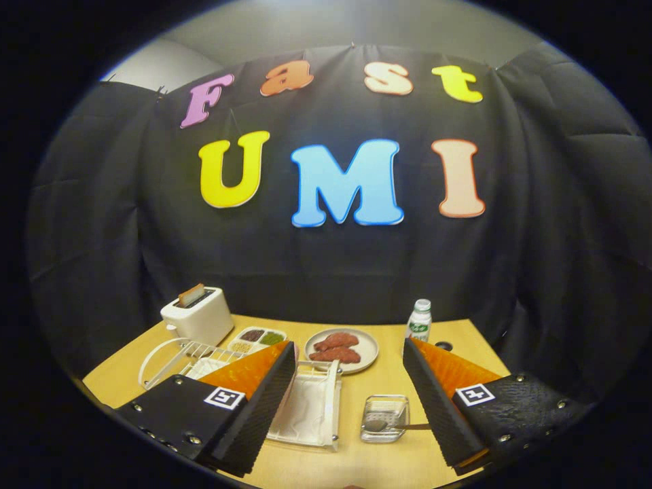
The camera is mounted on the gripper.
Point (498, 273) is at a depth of 60.2 cm.
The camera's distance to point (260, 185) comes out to 67.8 cm.
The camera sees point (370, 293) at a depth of 68.8 cm.
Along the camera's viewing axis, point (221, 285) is 77.6 cm out.
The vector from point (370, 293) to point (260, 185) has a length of 53.7 cm.
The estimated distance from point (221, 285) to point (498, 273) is 101.7 cm.
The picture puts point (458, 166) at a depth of 56.1 cm.
